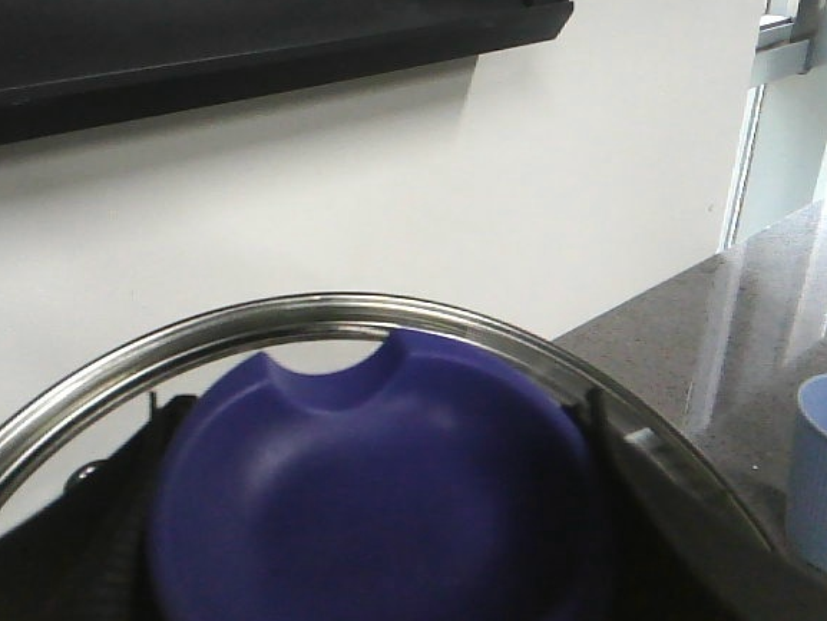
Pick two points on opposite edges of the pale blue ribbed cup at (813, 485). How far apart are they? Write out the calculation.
Actual size ≈ 12.2 cm
Edges: (813, 377), (813, 564)
Size in pixels = 564 − 377 = 187 px
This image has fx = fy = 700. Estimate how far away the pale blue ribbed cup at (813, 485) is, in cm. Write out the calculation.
Depth = focal length × actual size / size in pixels = 700 × 12.2 / 187 = 45.7 cm
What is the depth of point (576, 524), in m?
0.089
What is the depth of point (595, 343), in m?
0.665
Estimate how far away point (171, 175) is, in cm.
39.6
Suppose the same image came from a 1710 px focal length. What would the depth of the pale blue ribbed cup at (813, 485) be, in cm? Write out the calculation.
Depth = focal length × actual size / size in pixels = 1710 × 12.2 / 187 = 111.6 cm
